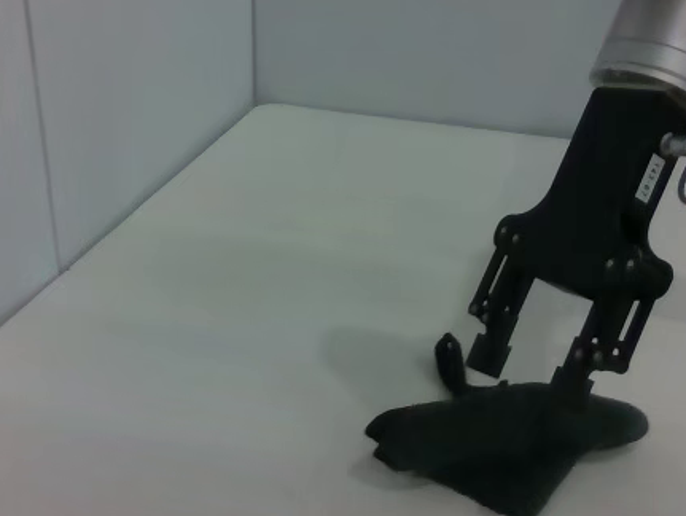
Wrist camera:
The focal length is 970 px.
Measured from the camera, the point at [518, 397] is 0.519 metres away.
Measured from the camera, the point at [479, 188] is 0.845 metres away.
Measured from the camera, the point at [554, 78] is 0.922 metres away.
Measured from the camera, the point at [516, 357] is 0.624 metres away.
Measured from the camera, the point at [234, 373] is 0.591 metres away.
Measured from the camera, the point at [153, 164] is 0.796 metres away.
